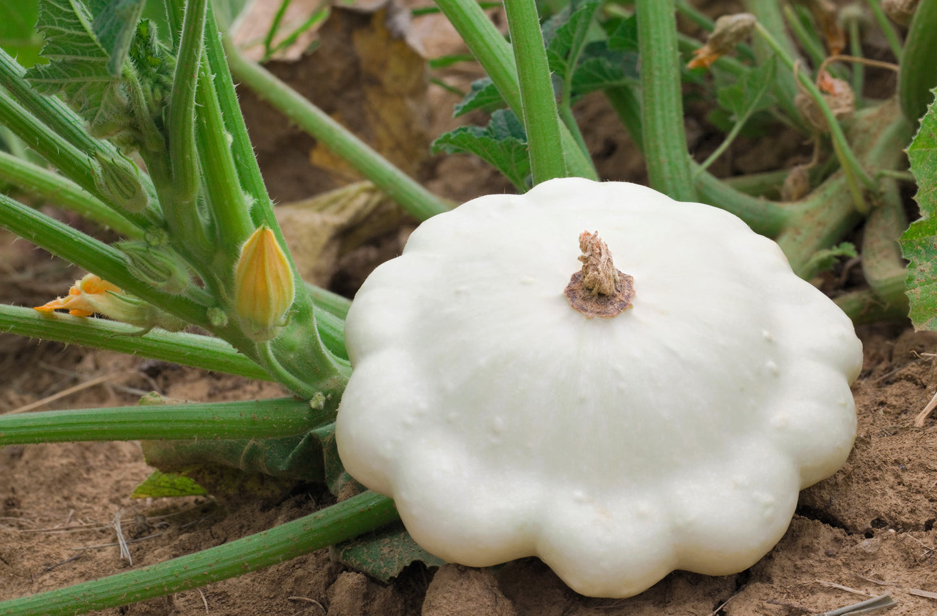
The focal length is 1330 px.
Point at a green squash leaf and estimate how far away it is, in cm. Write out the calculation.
Location: (383, 553)
Edge pixels: (331, 552), (445, 561)
Apparent size = sqrt((445 - 331)^2 + (561 - 552)^2) = 114 px
True size: about 4.1 cm
Depth = focal length * true size / apparent size = 1330 * 4.1 / 114 = 47.8 cm
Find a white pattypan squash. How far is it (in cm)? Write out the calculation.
Location: (594, 388)
Edge pixels: (354, 373), (853, 403)
Apparent size = sqrt((853 - 354)^2 + (403 - 373)^2) = 500 px
True size: about 16.6 cm
Depth = focal length * true size / apparent size = 1330 * 16.6 / 500 = 44.2 cm
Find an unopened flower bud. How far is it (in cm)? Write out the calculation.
Location: (262, 285)
Edge pixels: (261, 340), (264, 225)
Apparent size = sqrt((264 - 261)^2 + (340 - 225)^2) = 115 px
True size: about 3.7 cm
Depth = focal length * true size / apparent size = 1330 * 3.7 / 115 = 42.8 cm
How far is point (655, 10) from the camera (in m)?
0.594
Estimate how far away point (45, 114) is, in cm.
44.1
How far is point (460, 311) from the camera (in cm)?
45.9
